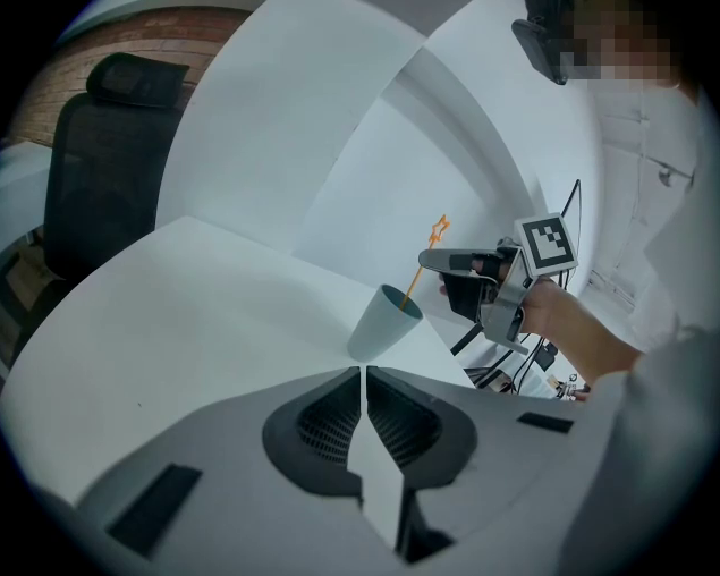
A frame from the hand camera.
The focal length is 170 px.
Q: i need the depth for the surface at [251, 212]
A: The surface at [251, 212] sits about 35.3 cm away.
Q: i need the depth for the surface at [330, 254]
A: The surface at [330, 254] sits about 65.6 cm away.
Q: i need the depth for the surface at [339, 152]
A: The surface at [339, 152] sits about 32.6 cm away.
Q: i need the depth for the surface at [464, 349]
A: The surface at [464, 349] sits about 150.7 cm away.
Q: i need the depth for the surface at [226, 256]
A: The surface at [226, 256] sits about 28.2 cm away.
